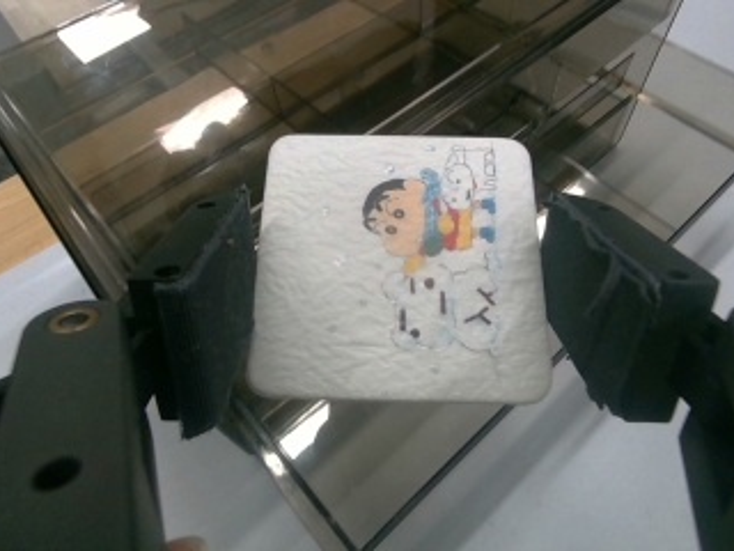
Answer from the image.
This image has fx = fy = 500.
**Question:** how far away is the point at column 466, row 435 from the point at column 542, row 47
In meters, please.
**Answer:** 0.134 meters

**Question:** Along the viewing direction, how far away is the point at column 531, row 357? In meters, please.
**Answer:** 0.086 meters

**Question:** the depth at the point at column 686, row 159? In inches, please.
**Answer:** 9.9 inches

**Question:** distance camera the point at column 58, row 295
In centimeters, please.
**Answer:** 23.1 centimeters

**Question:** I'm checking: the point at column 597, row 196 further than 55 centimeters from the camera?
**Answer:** no

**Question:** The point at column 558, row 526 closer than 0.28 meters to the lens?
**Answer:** yes

